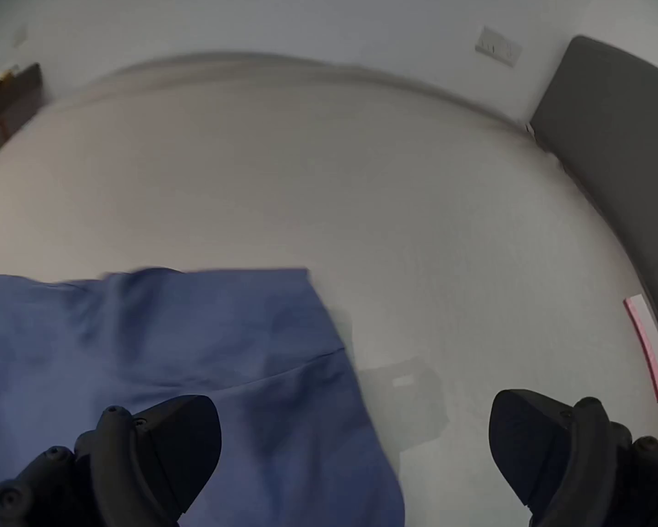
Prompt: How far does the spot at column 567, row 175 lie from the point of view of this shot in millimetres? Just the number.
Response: 539

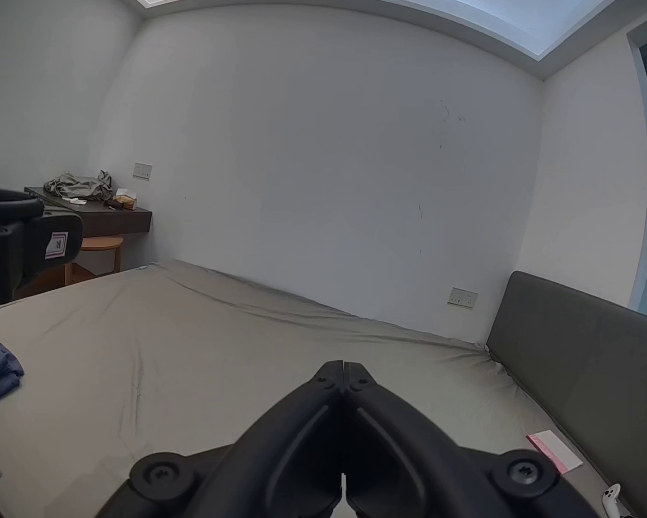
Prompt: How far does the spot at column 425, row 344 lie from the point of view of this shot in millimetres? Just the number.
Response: 1246

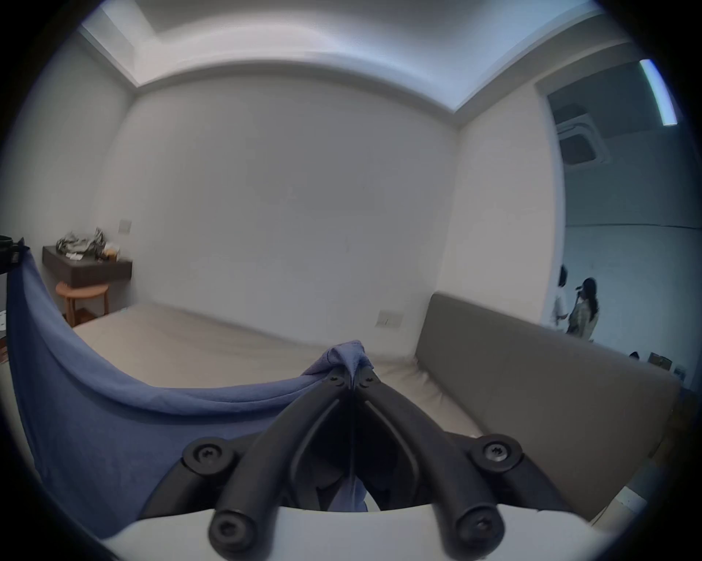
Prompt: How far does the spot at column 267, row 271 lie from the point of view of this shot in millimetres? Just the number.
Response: 1218

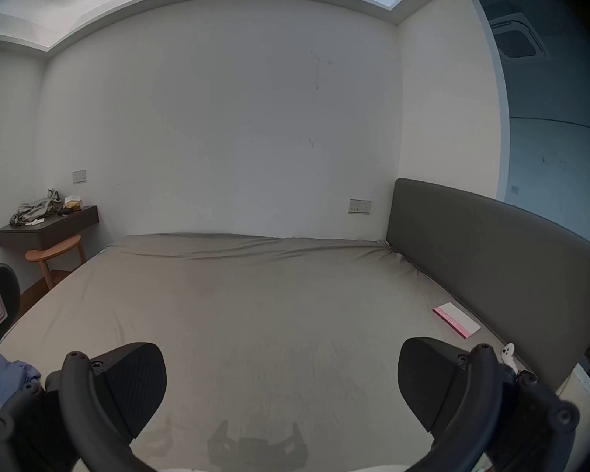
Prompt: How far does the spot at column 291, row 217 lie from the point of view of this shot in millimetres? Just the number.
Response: 1426

